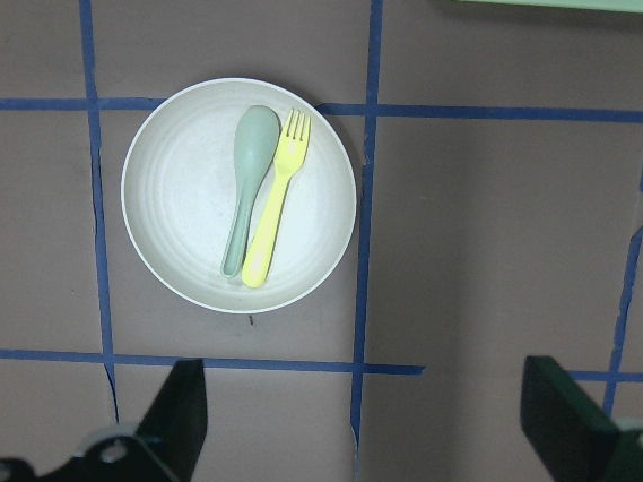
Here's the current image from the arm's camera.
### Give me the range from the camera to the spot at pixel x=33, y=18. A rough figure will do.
From the viewpoint of this photo, the spot at pixel x=33, y=18 is 0.43 m away.

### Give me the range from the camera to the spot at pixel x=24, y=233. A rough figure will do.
From the viewpoint of this photo, the spot at pixel x=24, y=233 is 0.47 m away.

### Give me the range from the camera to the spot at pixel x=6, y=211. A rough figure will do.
From the viewpoint of this photo, the spot at pixel x=6, y=211 is 0.47 m away.

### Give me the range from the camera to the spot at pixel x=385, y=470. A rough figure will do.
From the viewpoint of this photo, the spot at pixel x=385, y=470 is 0.52 m away.

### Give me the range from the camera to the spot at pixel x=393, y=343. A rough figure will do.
From the viewpoint of this photo, the spot at pixel x=393, y=343 is 0.49 m away.

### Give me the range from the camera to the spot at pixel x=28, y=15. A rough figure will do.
From the viewpoint of this photo, the spot at pixel x=28, y=15 is 0.43 m away.

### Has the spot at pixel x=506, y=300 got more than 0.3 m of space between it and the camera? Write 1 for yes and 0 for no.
1

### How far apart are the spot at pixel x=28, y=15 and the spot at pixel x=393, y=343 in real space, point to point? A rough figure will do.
Between the spot at pixel x=28, y=15 and the spot at pixel x=393, y=343, the distance is 0.42 m.

